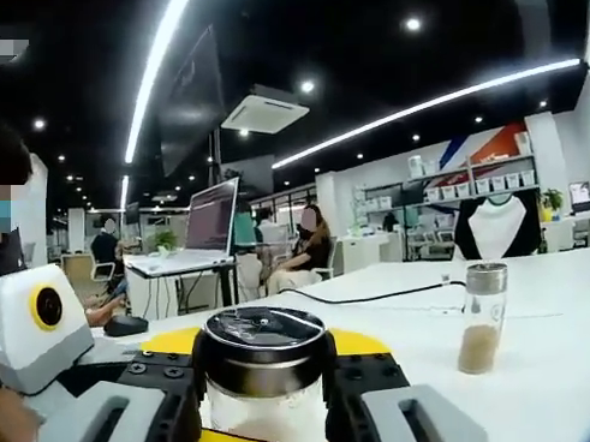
Operator: how far away is point (139, 293) from the camera in this shot
Robot: Depth: 5.2ft.
Operator: Is point (141, 195) or is point (331, 121) the farther one from the camera?
Robot: I think point (141, 195).
Operator: What is the distance between the camera and point (275, 281)?
Robot: Depth: 6.6ft.
Operator: Measure the straight-line distance from point (275, 281) to point (141, 195).
Robot: It's about 16.7ft.
Operator: Distance of point (233, 350) from the lens?
Robot: Maybe 0.3ft.
Operator: Point (167, 144) and point (262, 291): which of them is farther from the lens?
Robot: Farther: point (262, 291)
Operator: distance point (139, 293) and point (233, 350)
Robot: Approximately 6.4ft.
